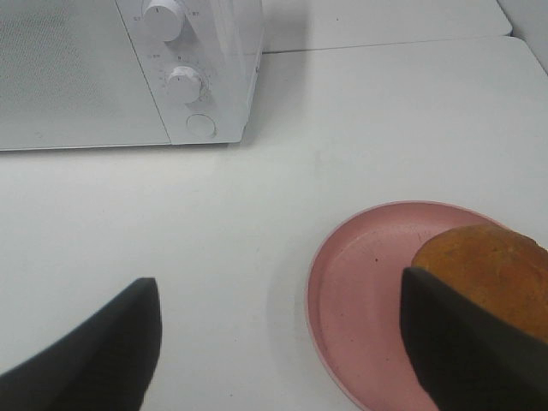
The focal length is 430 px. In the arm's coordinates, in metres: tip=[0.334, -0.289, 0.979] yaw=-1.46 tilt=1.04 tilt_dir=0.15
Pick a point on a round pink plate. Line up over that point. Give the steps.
Round pink plate: at (360, 282)
Spot straight below the gripper: below the image
Error right in the image ≈ 0.070 m
Error up in the image ≈ 0.130 m
Image right, in the arm's axes = (cos(yaw), sin(yaw)) = (cos(-1.46), sin(-1.46)) = (0.111, -0.994)
Image up, in the arm's axes = (-sin(yaw), cos(yaw)) = (0.994, 0.111)
Move = error right × image right + error up × image up = 0.070 × (0.111, -0.994) + 0.130 × (0.994, 0.111) = (0.137, -0.055) m
Target = tip + move = (0.334, -0.289) + (0.137, -0.055) = (0.471, -0.344) m
Length of the move = √(0.137² + (-0.055)²) = 0.148 m
Lined up before the move (within 0.02 m)? 0.148 ≥ 0.02, so no
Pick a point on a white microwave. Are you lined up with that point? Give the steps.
White microwave: at (85, 77)
Spot straight below the gripper: below the image
Error right in the image ≈ -0.215 m
Error up in the image ≈ 0.348 m
Image right, in the arm's axes = (cos(yaw), sin(yaw)) = (cos(-1.46), sin(-1.46)) = (0.111, -0.994)
Image up, in the arm's axes = (-sin(yaw), cos(yaw)) = (0.994, 0.111)
Move = error right × image right + error up × image up = -0.215 × (0.111, -0.994) + 0.348 × (0.994, 0.111) = (0.322, 0.252) m
Target = tip + move = (0.334, -0.289) + (0.322, 0.252) = (0.656, -0.037) m
Length of the move = √(0.322² + 0.252²) = 0.409 m
Lined up (within 0.02 m)? 0.409 ≥ 0.02, so no
